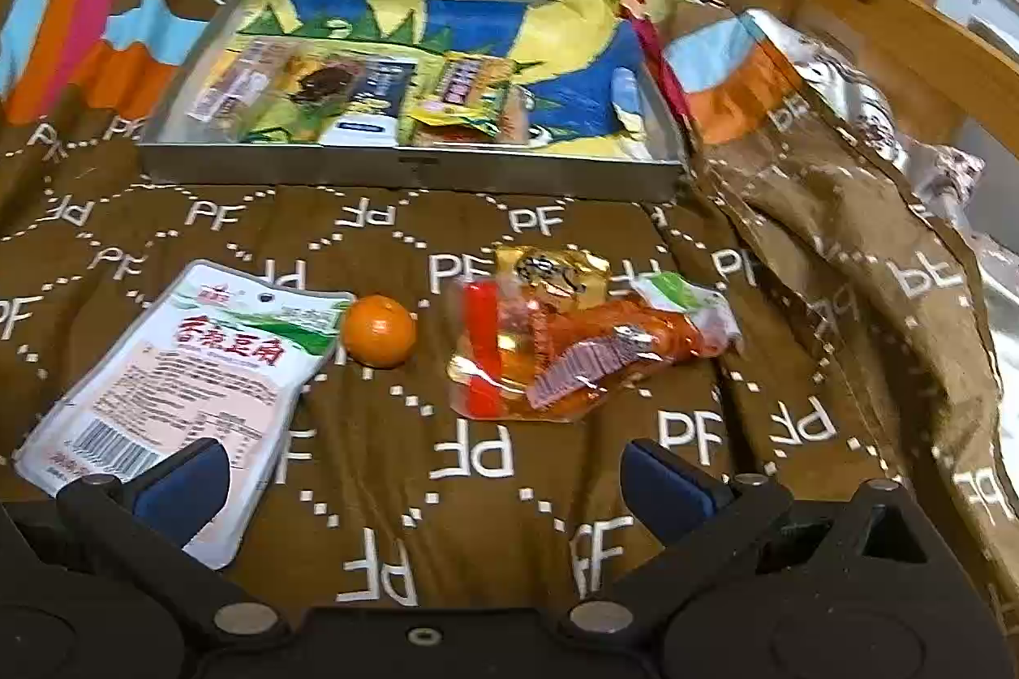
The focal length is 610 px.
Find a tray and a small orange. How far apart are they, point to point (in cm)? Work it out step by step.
Tray: at (172, 156), depth ≈ 35.2 cm
Small orange: at (379, 333), depth ≈ 25.5 cm
Gap across the image ≈ 17.4 cm
Depth gap = 35.2 − 25.5 = 9.7 cm
Straight-line distance = √(gap across the image² + depth gap²) = √(17.4² + 9.7²) = 19.9 cm
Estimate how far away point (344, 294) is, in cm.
29.4
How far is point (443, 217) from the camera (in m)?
0.35
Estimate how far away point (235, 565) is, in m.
0.19
